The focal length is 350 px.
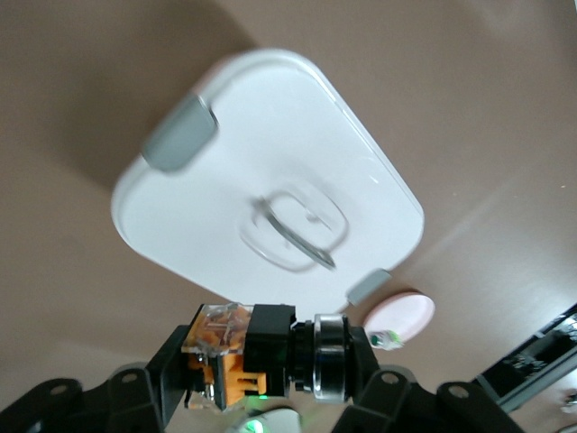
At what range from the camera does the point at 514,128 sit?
59.7 centimetres

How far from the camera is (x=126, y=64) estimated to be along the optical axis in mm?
372

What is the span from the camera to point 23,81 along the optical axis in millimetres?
353

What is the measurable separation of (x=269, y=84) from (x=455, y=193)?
1.623 feet

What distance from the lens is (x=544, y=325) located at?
3.748 feet

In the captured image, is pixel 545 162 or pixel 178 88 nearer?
pixel 178 88

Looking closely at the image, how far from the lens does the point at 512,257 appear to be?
838 mm

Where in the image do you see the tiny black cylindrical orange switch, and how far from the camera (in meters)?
(257, 349), 0.130 meters

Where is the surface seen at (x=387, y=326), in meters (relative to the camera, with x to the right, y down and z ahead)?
(0.228, 0.251, 0.828)

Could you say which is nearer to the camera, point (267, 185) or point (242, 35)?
point (267, 185)

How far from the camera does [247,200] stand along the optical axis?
1.098 feet

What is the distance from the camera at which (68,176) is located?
42.0cm

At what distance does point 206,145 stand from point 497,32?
0.454 metres

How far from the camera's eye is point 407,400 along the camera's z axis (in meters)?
0.104

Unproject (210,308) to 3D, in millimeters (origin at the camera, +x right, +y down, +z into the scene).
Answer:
(-35, 38, 153)

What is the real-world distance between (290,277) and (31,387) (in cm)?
53.6

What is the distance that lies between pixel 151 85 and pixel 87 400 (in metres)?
0.365

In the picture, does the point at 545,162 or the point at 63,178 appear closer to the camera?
the point at 63,178
